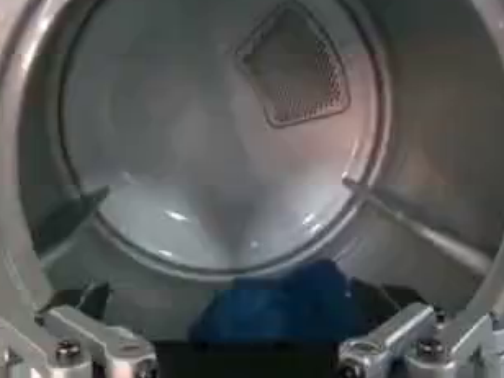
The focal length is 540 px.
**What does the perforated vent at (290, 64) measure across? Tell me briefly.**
In reality, the perforated vent at (290, 64) is 0.024 m wide.

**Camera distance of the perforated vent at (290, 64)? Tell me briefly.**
The perforated vent at (290, 64) appears at a camera distance of 0.151 m.

